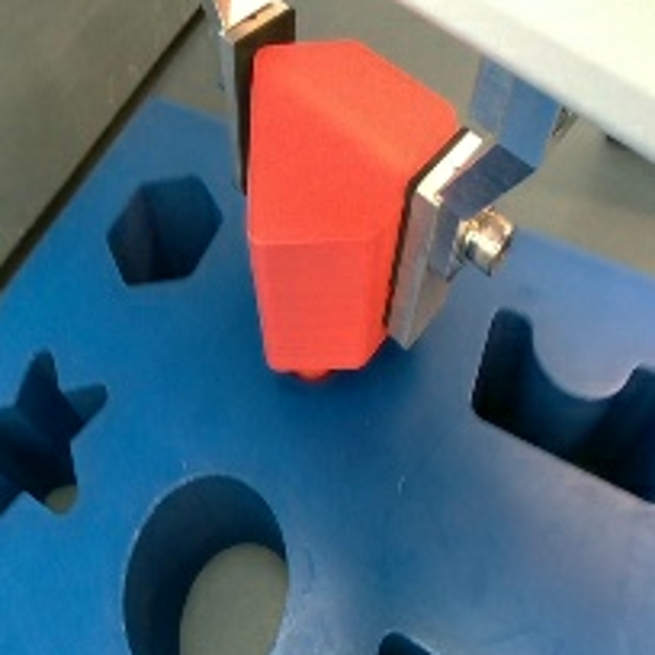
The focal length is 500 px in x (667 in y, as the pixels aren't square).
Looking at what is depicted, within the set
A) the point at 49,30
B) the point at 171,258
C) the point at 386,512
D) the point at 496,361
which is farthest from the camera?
the point at 49,30

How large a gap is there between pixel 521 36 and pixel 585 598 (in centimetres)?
10.0

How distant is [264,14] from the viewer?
0.140 metres

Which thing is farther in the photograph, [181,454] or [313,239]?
[181,454]

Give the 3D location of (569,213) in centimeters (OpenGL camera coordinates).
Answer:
(11.1, 3.9, -23.7)

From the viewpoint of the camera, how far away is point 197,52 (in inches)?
12.50

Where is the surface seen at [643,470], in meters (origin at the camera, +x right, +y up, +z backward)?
(0.091, -0.031, -0.149)

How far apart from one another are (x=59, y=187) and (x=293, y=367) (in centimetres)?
19.7

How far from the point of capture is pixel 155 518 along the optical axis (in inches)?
5.40

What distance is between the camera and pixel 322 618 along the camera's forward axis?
12.2cm

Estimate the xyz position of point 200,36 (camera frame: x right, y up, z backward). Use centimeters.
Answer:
(-8.3, 14.3, -32.6)

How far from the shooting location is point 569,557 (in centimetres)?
12.6

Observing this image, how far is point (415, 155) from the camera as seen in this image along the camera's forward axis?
0.397 ft

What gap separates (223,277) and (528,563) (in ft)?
0.362

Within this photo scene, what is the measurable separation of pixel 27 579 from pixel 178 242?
11.5 centimetres

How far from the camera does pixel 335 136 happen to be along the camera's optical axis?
0.124m

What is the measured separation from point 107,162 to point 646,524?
0.201 meters

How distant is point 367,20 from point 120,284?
0.223 m

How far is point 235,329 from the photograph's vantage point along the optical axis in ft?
0.523

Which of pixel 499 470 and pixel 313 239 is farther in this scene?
pixel 499 470

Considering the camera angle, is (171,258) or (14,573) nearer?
(14,573)

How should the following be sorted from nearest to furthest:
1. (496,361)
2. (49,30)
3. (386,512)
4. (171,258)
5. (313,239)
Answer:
(313,239)
(386,512)
(496,361)
(171,258)
(49,30)

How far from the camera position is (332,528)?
0.131 metres
